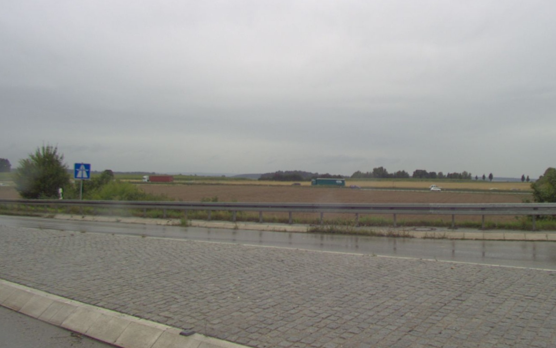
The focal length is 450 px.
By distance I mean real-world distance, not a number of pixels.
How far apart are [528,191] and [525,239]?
366 inches

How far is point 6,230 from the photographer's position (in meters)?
13.9

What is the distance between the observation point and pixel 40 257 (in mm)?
8269

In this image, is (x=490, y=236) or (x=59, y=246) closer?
(x=59, y=246)

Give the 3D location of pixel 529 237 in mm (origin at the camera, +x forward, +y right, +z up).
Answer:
(10838, 6475, -1569)

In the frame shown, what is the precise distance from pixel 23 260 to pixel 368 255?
29.9ft

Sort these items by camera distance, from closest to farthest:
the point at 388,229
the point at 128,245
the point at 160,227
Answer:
1. the point at 128,245
2. the point at 388,229
3. the point at 160,227

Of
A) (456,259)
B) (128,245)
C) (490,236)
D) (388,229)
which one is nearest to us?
(128,245)

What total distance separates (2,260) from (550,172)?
20.1m

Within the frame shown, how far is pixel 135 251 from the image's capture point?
343 inches

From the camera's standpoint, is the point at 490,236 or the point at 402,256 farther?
the point at 402,256

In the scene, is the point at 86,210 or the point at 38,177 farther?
the point at 38,177

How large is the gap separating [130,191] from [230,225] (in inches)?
611

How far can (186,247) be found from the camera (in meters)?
9.13

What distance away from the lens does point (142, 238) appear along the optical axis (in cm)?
1083

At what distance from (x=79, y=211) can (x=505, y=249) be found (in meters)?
20.5

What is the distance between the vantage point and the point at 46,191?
38.6 metres

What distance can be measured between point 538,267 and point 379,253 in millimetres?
4411

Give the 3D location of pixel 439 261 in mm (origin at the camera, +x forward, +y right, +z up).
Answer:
(12398, 4662, -2435)

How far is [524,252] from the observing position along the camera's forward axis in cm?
1183

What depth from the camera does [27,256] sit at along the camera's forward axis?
8414mm

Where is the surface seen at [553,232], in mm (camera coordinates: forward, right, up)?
(11065, 7252, -1501)

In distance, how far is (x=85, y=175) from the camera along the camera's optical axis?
25.8 meters
